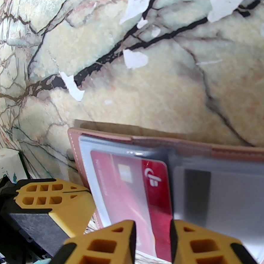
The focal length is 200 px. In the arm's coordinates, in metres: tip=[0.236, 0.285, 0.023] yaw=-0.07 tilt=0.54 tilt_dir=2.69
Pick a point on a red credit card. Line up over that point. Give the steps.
Red credit card: pixel (150, 197)
Where the gripper would land: (168, 200)
Offset right in the image ≈ -0.011 m
Offset up in the image ≈ -0.003 m
Image right, in the arm's axes = (cos(yaw), sin(yaw)) = (cos(-0.07), sin(-0.07)) = (0.998, -0.070)
Image up, in the arm's axes = (-sin(yaw), cos(yaw)) = (0.070, 0.998)
Move = offset right · image right + offset up · image up = -0.011 · (0.998, -0.070) + (-0.003) · (0.070, 0.998) = (-0.011, -0.002) m
Goal = tip + move = (0.236, 0.285) + (-0.011, -0.002) = (0.225, 0.283) m
Distance to move = √((-0.011)² + (-0.002)²) = 0.011 m
Already lined up (within 0.02 m)? 0.011 < 0.02, so yes
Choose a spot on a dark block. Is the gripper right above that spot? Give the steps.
Dark block: pixel (197, 194)
Where the gripper would land: (168, 200)
Offset right in the image ≈ 0.014 m
Offset up in the image ≈ 0.008 m
Image right, in the arm's axes = (cos(yaw), sin(yaw)) = (cos(-0.07), sin(-0.07)) = (0.998, -0.070)
Image up, in the arm's axes = (-sin(yaw), cos(yaw)) = (0.070, 0.998)
Move = offset right · image right + offset up · image up = 0.014 · (0.998, -0.070) + 0.008 · (0.070, 0.998) = (0.015, 0.007) m
Goal = tip + move = (0.236, 0.285) + (0.015, 0.007) = (0.251, 0.292) m
Distance to move = √(0.015² + 0.007²) = 0.017 m
Lined up (within 0.02 m)? 0.017 < 0.02, so yes
